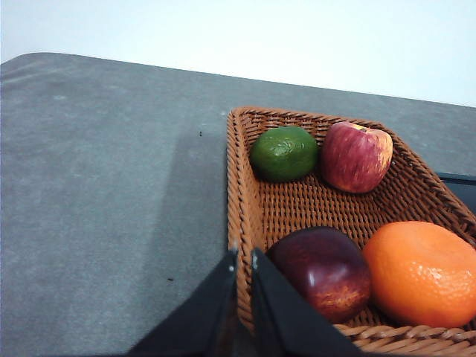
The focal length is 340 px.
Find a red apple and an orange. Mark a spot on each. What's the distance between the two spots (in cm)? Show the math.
Red apple: pixel (355, 152), depth: about 33.1 cm
Orange: pixel (422, 265), depth: about 20.8 cm
Difference in the image plane: about 7.9 cm
Depth difference = 33.1 - 20.8 = 12.3 cm
Straight-line distance = sqrt(difference in the image plane^2 + depth difference^2) = sqrt(7.9^2 + 12.3^2) = 14.6 cm
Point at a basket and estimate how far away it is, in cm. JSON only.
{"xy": [265, 210], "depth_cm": 32.3}
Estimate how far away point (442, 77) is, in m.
0.74
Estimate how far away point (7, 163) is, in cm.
34.6
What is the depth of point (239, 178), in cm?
26.5
